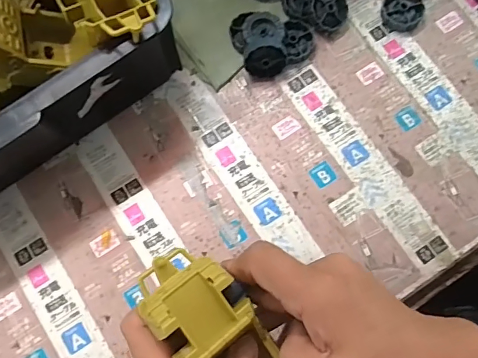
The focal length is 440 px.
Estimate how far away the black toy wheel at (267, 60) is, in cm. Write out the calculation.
Edges: (243, 62), (286, 62)
Physical size ~ 3.9 cm
Size in pixels = 286 - 243 = 43 px
Distance = focal length * physical size / size in pixels = 440 * 3.9 / 43 = 39.9 cm
